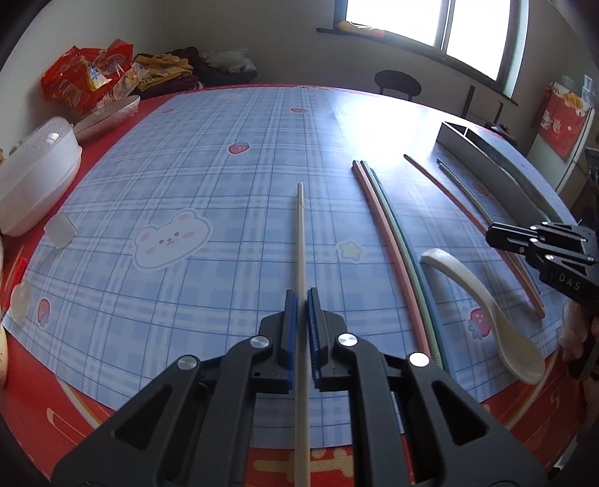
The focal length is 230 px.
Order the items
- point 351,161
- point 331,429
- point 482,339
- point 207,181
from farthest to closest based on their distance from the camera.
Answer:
point 351,161
point 207,181
point 482,339
point 331,429

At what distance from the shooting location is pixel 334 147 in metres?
0.258

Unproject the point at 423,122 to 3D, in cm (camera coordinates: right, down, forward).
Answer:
(26.2, -24.9, 38.9)

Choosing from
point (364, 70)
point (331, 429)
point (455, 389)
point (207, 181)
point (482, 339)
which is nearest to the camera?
point (455, 389)

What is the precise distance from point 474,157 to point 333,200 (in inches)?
10.15

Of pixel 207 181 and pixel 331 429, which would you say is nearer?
pixel 331 429

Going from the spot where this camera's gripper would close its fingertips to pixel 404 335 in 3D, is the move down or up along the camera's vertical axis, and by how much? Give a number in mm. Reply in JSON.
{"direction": "down", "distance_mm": 23}

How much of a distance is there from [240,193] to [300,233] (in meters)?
0.069

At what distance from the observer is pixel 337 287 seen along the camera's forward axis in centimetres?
14.2

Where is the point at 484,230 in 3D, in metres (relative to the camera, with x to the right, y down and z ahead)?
(0.171, -0.009, 0.162)

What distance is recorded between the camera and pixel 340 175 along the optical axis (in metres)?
0.220

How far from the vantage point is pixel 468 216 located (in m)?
0.179

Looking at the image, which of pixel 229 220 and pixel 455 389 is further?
pixel 229 220

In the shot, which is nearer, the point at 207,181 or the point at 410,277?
the point at 410,277

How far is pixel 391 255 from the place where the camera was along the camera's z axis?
15.9 centimetres

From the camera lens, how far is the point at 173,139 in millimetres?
267

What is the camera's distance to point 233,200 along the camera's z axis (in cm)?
18.8

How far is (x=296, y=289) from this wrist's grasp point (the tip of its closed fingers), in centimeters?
0.8

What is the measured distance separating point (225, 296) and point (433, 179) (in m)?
0.226

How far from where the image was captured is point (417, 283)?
0.461ft

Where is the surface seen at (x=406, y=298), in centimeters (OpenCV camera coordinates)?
(7.0, 3.8, 13.7)

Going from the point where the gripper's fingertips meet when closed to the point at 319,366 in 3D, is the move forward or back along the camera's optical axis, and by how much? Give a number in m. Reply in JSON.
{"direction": "back", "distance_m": 0.060}

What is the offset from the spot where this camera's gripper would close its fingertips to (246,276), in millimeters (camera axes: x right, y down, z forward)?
(-33, -12, 12)

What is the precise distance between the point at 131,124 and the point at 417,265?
519mm

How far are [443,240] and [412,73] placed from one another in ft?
4.427

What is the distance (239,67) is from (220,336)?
3.472ft

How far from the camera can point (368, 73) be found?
985 millimetres
